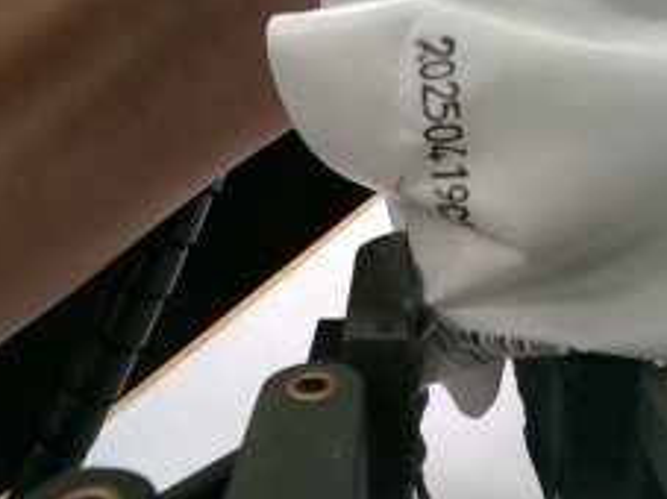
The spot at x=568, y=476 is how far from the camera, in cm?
7.7 cm
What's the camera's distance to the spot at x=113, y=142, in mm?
127 mm
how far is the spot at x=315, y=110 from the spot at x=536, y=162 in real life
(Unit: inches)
1.1 in
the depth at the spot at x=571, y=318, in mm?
75 mm
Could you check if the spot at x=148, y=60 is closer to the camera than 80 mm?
no
